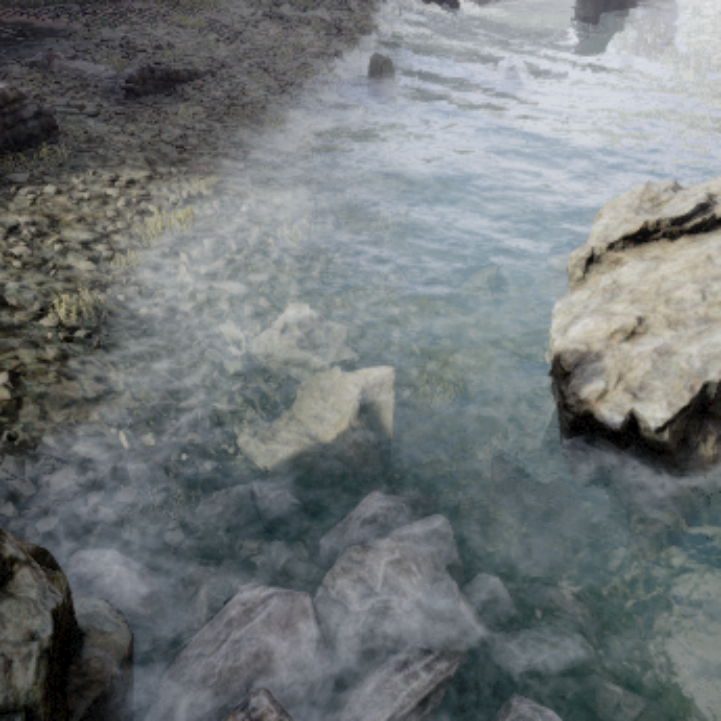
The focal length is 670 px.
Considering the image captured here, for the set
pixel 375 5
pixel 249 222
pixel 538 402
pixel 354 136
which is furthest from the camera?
pixel 375 5

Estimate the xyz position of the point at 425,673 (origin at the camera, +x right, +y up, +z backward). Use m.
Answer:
(0.38, -1.80, -3.66)

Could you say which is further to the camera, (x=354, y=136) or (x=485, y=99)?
(x=485, y=99)

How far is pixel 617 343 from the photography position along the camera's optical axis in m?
5.09

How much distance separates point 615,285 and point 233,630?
166 inches

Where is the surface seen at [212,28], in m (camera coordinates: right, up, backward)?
(-3.36, 7.59, -16.54)

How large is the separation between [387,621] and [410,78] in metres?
15.3

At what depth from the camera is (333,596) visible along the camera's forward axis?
4065 millimetres

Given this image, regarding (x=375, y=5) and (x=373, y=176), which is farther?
(x=375, y=5)

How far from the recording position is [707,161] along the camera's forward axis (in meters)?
14.5

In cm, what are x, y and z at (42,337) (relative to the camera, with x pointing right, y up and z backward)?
(-271, 16, -597)

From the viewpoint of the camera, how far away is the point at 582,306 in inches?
238

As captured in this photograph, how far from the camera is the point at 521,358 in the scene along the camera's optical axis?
774 cm

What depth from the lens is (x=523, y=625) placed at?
177 inches

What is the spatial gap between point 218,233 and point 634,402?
569 cm

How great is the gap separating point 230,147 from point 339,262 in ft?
10.8

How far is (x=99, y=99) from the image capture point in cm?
1120

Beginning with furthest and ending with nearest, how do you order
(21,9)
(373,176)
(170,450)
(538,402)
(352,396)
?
(21,9), (373,176), (538,402), (352,396), (170,450)

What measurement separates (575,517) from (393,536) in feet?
6.39

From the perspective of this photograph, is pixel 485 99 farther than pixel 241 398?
Yes

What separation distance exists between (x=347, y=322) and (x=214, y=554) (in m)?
2.96

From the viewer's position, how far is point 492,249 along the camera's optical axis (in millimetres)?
9941

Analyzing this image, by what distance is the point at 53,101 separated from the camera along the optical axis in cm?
1068
